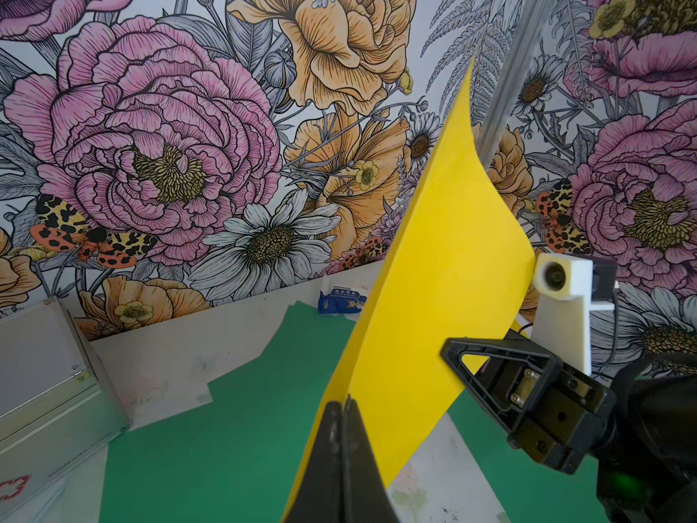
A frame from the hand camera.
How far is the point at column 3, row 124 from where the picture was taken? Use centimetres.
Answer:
Roughly 33.9 centimeters
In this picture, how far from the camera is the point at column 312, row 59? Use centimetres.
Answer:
Roughly 46.1 centimeters
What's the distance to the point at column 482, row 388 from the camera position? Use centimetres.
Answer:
Roughly 23.5 centimeters
